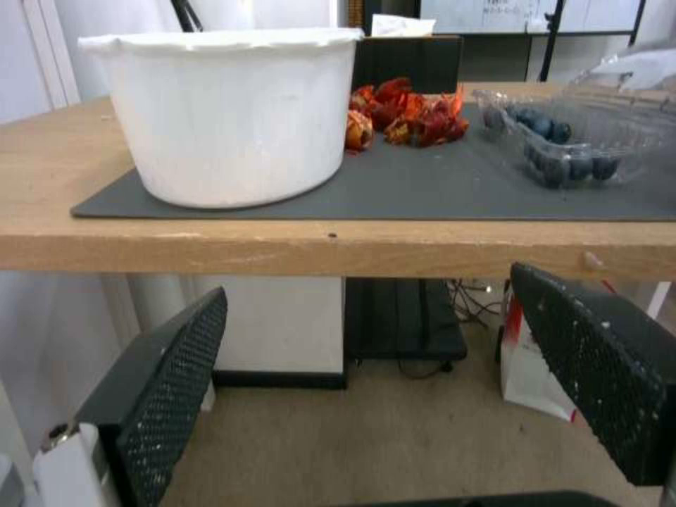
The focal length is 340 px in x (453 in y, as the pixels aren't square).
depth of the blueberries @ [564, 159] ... 27.7 cm
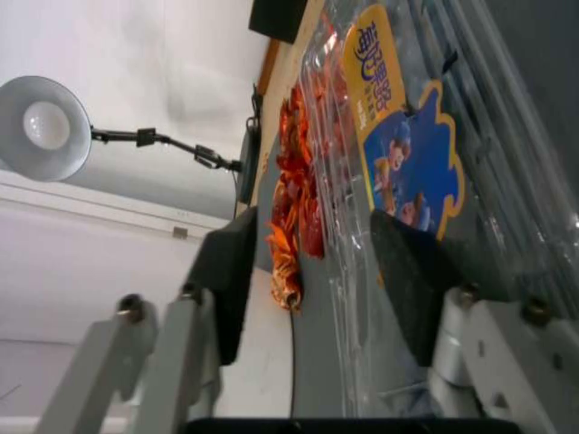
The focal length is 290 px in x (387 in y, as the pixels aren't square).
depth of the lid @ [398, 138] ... 15.7 cm
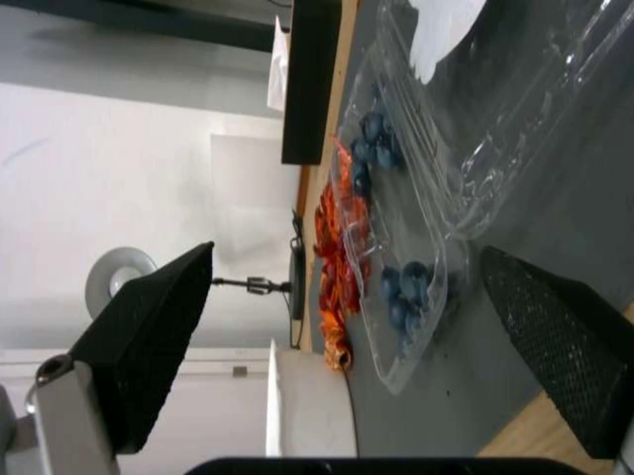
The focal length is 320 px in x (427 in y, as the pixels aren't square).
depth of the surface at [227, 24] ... 75.7 cm
